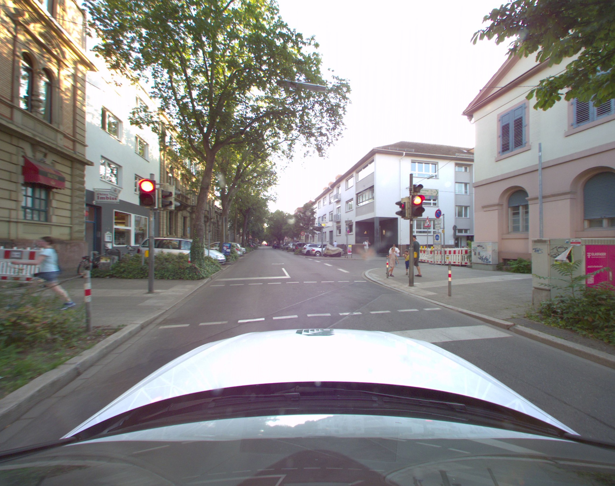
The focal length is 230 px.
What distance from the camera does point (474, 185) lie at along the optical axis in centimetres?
1255

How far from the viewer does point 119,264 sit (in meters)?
9.04

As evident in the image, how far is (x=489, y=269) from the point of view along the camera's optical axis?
11302mm

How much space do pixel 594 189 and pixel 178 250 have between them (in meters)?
18.5

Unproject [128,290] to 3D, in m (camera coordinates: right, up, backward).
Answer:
(-5.42, -1.42, -6.82)

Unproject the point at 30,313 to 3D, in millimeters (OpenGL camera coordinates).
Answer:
(-3664, -924, -2994)

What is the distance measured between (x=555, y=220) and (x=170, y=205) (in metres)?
14.1

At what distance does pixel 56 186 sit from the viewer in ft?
30.5

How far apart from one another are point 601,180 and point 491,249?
4.21m

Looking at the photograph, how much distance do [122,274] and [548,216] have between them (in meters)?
16.8

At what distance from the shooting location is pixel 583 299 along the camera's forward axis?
3815 mm

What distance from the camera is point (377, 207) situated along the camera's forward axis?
23.4m

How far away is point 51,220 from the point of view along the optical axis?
9627mm

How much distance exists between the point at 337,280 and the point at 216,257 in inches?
305

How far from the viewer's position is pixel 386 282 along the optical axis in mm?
8755

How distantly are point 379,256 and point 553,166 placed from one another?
15111mm

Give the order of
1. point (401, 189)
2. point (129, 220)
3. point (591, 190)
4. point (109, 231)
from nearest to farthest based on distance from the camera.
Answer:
point (591, 190), point (109, 231), point (129, 220), point (401, 189)

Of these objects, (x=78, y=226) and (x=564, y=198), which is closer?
(x=564, y=198)

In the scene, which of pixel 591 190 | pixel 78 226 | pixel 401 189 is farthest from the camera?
pixel 401 189

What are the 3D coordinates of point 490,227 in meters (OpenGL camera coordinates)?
(9.11, 0.70, -11.74)

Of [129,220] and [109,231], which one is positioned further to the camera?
[129,220]

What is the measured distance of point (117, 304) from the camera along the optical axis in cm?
540

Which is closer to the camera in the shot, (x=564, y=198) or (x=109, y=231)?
(x=564, y=198)
